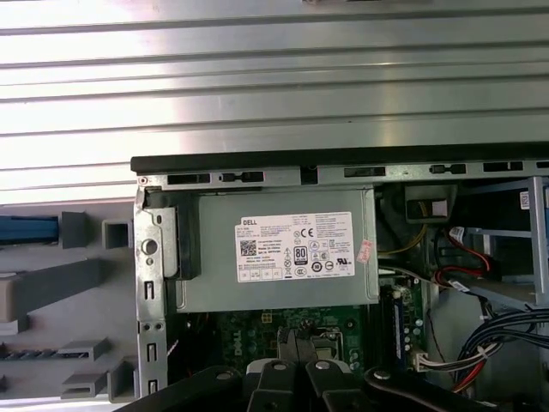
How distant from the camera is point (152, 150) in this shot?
0.38m

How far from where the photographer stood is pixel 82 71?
381 millimetres

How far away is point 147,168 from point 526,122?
0.42 m

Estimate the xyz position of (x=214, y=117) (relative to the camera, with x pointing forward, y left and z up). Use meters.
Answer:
(0.384, 0.068, 0.105)

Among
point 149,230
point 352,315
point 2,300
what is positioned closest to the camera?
point 149,230

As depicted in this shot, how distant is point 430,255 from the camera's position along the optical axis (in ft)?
1.21

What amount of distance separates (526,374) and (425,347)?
128 mm

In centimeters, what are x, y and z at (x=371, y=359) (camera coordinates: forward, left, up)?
(35.8, -10.3, -15.8)

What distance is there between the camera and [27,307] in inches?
9.82

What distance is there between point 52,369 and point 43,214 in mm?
169

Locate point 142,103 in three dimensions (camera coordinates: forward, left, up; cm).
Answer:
(38.2, 14.9, 12.0)

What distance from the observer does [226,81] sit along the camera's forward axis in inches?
15.15

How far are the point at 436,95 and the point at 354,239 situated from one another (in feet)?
0.86

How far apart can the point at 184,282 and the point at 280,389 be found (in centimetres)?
13.9

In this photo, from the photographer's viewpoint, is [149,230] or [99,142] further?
[99,142]

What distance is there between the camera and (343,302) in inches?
8.77

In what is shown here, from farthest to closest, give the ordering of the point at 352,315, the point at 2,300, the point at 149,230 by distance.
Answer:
the point at 352,315, the point at 2,300, the point at 149,230

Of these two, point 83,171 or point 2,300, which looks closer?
point 2,300

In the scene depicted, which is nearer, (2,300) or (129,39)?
(2,300)

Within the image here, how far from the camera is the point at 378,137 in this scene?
38.7 centimetres

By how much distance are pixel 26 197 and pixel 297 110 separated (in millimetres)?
320

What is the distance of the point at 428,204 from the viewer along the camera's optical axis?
0.23 m

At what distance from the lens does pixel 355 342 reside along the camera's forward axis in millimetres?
361
